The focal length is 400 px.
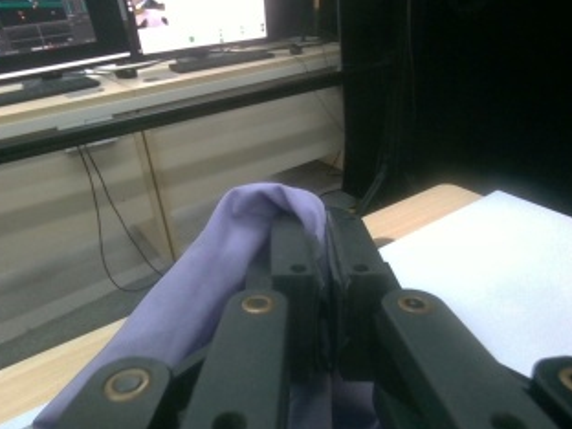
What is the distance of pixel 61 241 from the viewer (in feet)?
4.284

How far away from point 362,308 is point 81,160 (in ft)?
4.472

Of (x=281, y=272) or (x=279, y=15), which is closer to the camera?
(x=281, y=272)

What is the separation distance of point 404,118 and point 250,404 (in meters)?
1.495

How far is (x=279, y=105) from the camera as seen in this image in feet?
5.410

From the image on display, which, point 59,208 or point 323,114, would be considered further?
point 323,114

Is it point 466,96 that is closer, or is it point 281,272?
point 281,272

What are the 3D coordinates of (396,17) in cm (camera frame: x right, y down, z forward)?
(35.9, -63.9, 129.5)

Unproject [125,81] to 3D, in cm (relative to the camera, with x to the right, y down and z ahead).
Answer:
(-56.8, -47.1, 139.0)

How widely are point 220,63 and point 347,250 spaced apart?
159.8 centimetres

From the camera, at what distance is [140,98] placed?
4.180ft

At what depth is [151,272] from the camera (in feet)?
5.066

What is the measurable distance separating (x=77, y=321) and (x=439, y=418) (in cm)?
152.6

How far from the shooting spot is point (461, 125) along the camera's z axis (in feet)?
4.256

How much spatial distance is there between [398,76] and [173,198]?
0.934m

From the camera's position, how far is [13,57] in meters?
1.305

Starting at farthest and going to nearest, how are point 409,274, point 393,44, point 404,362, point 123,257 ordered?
point 123,257 → point 393,44 → point 409,274 → point 404,362

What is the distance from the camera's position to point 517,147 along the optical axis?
116.7cm

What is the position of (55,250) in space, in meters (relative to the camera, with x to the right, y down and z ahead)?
(-0.773, 0.120, 1.309)

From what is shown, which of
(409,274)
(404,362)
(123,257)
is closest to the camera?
(404,362)

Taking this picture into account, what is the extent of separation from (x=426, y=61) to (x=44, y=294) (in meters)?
1.598

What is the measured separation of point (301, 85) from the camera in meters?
1.244

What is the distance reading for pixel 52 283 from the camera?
151.3cm
